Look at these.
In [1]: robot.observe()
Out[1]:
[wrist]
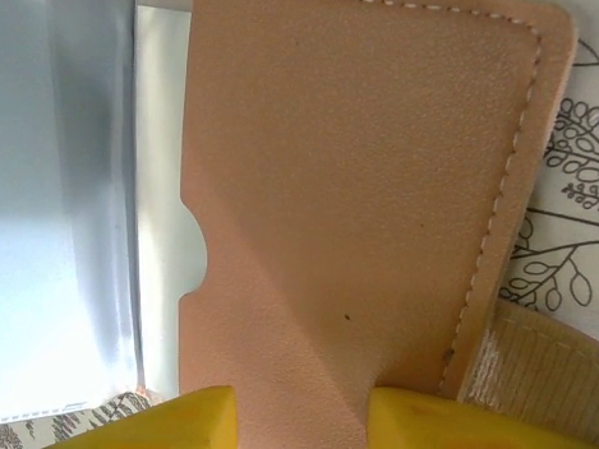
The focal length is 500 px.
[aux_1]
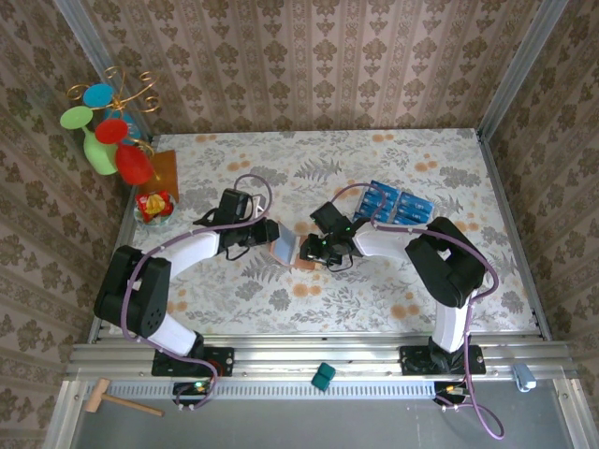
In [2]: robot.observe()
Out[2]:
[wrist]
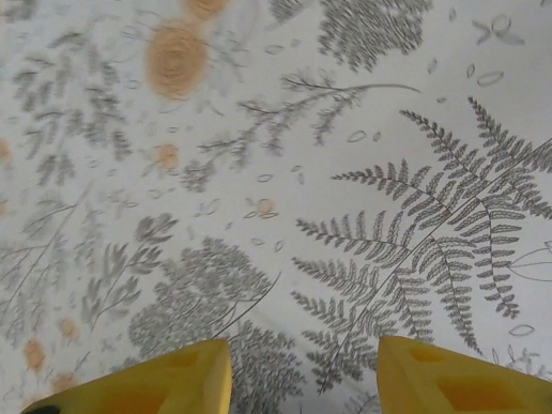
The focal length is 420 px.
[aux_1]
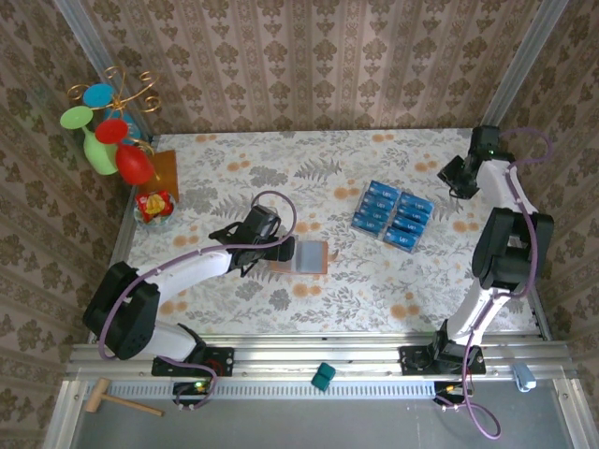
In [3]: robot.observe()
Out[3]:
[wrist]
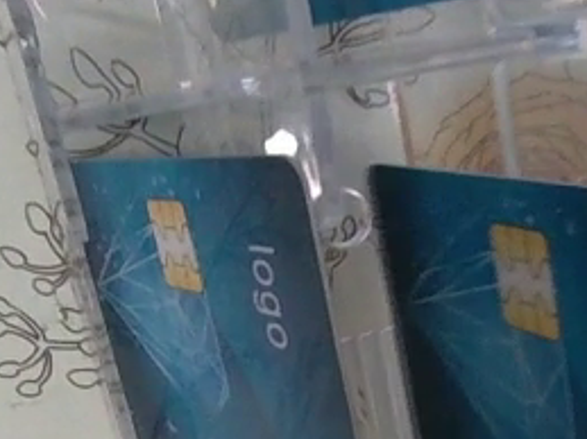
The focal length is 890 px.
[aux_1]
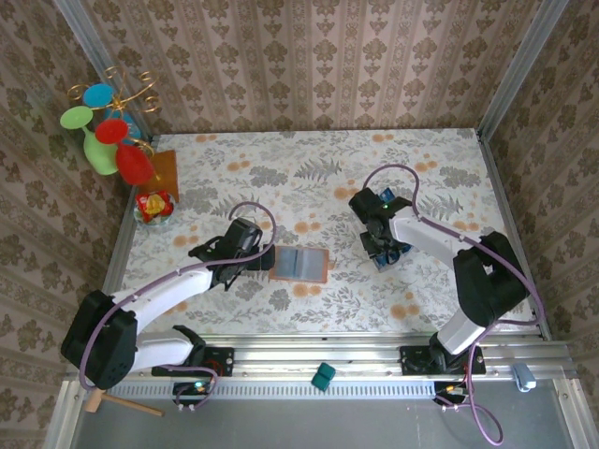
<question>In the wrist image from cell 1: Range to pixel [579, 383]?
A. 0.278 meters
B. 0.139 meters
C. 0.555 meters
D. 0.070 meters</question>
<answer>D. 0.070 meters</answer>
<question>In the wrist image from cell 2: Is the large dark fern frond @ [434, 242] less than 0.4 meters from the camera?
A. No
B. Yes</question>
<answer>B. Yes</answer>
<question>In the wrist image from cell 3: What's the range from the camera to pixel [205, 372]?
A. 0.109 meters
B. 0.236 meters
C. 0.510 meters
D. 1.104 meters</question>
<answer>A. 0.109 meters</answer>
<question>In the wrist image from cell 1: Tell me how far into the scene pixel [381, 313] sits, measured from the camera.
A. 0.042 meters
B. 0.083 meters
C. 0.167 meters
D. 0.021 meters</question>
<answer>B. 0.083 meters</answer>
